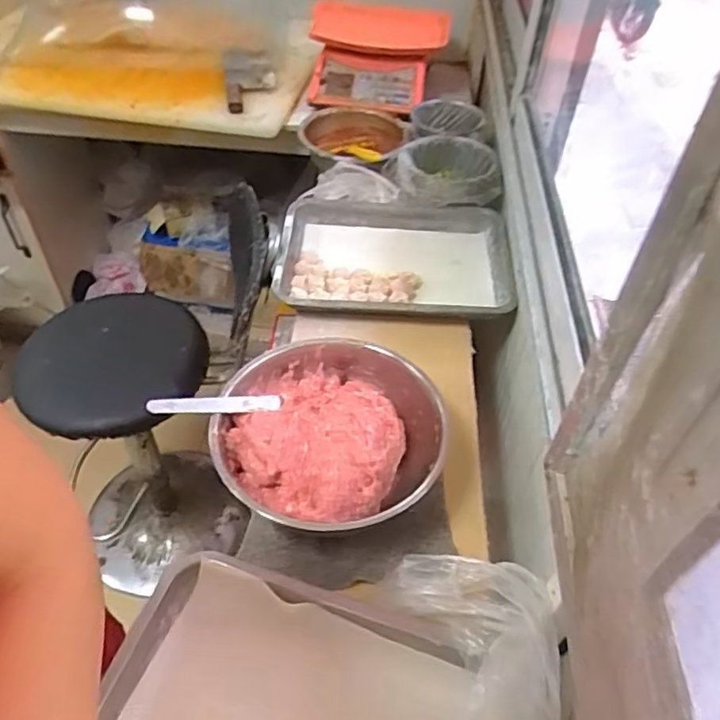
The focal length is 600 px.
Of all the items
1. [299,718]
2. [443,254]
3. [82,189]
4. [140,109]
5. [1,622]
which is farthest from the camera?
[82,189]

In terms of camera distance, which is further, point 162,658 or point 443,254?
point 443,254

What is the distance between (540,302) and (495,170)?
476 millimetres

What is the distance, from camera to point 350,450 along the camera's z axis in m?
0.62

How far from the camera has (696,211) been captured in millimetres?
287

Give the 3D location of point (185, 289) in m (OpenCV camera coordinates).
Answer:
(-0.463, -0.188, 1.599)

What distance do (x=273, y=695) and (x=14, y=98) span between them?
1205mm

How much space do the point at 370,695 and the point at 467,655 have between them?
0.09m

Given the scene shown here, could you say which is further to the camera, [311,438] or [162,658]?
[311,438]

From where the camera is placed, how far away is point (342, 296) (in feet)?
2.81

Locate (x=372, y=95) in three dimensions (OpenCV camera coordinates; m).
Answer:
(0.025, -0.540, 1.235)

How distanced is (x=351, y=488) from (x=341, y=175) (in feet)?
1.98

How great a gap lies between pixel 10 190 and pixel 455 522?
49.06 inches

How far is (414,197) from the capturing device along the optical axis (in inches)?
38.31

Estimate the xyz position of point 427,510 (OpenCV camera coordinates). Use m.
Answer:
(0.071, 0.158, 0.634)

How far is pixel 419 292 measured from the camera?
90.2 centimetres

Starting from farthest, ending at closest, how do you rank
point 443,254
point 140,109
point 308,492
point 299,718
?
point 140,109
point 443,254
point 308,492
point 299,718

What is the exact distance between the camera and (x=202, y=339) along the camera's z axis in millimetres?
1044

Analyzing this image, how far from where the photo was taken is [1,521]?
252mm

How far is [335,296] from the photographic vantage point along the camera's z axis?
858 mm

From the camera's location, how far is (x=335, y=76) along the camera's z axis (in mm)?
1226

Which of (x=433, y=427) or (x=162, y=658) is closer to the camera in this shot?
(x=162, y=658)

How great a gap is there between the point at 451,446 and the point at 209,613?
0.33m
